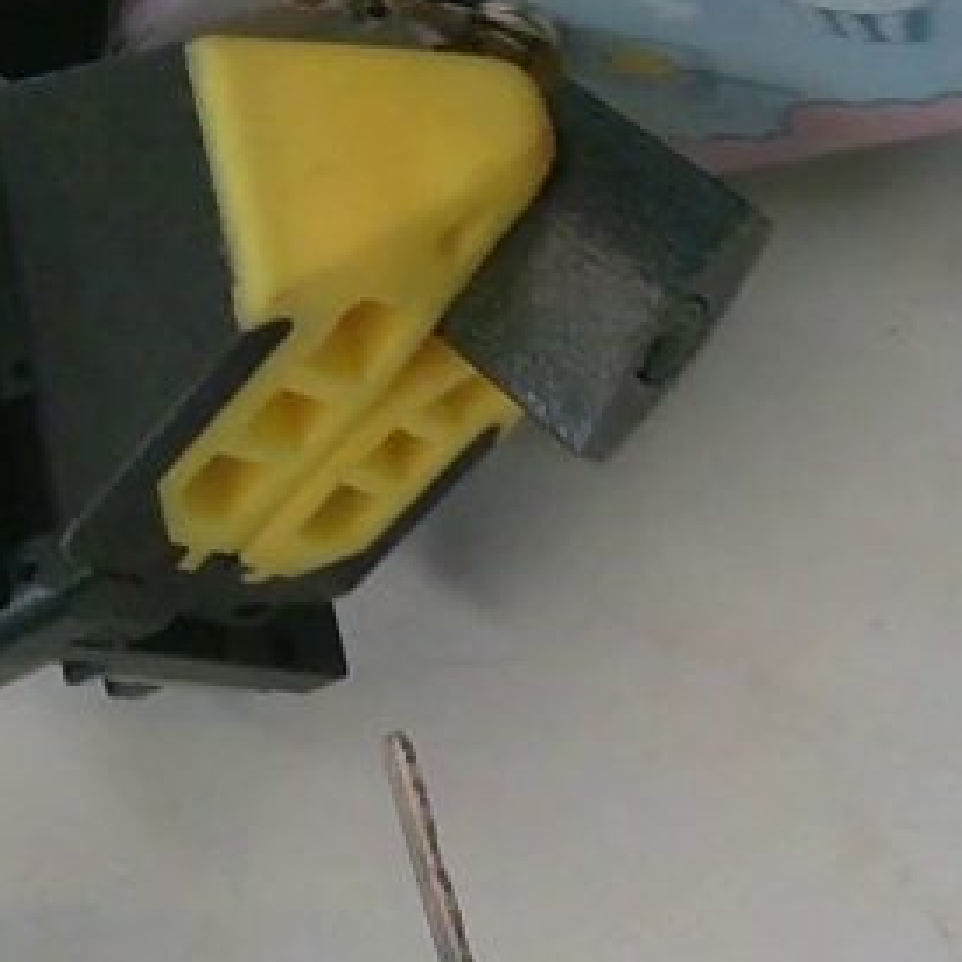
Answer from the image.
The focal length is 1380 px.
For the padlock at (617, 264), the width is 2.5 cm.
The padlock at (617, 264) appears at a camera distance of 14.9 cm.
